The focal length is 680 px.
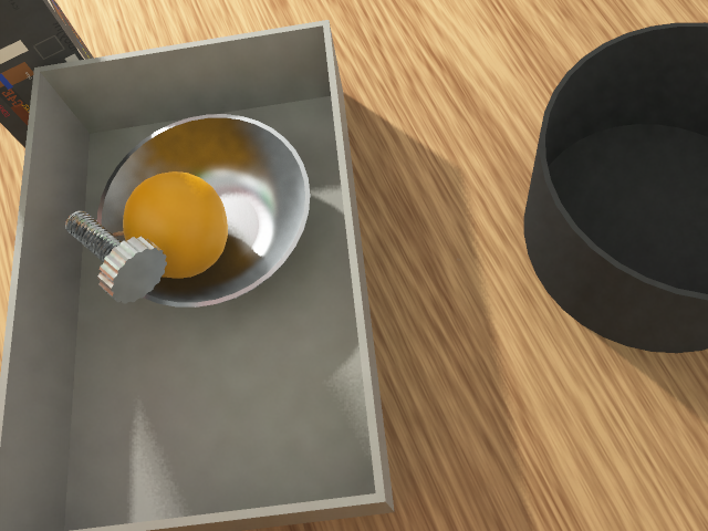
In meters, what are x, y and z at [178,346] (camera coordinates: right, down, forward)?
(-0.114, 0.053, 0.443)

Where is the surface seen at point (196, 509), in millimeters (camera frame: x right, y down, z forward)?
(-93, 143, 401)

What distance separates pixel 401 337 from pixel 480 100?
0.189 m

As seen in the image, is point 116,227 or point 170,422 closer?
point 170,422

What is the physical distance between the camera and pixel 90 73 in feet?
1.513

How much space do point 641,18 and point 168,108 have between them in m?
0.358

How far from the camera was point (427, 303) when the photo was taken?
43.9cm

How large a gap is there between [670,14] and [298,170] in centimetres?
30.6

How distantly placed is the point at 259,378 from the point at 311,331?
0.145 feet

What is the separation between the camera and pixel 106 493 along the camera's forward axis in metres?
0.410

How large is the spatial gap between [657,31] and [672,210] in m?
0.116

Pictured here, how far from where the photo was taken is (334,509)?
33.2cm

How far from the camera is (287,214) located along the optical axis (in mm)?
457

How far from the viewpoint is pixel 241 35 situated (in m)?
0.448

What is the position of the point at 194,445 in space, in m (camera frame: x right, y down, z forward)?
(-0.098, 0.110, 0.416)

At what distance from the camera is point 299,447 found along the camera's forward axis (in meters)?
0.409

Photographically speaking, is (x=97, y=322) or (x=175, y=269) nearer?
(x=175, y=269)

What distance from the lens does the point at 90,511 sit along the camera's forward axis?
0.407 metres

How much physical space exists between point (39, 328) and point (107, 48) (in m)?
0.262

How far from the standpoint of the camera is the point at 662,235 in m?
0.436
